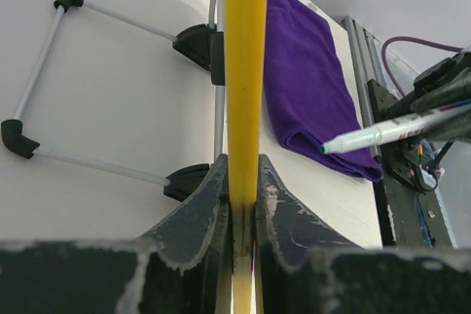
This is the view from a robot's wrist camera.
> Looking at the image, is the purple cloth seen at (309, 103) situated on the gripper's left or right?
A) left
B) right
B)
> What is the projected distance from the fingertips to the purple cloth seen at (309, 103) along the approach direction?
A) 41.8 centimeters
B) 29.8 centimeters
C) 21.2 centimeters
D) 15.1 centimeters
C)
